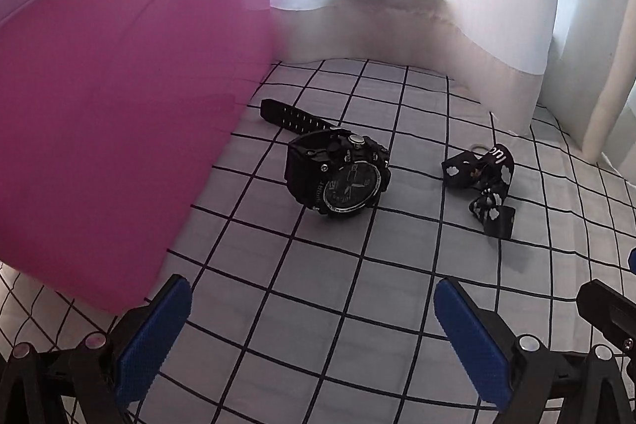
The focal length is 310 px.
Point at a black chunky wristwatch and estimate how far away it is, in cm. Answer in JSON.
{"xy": [336, 170], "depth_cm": 17.1}
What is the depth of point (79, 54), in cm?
8.1
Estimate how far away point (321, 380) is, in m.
0.14
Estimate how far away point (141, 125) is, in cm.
13.7
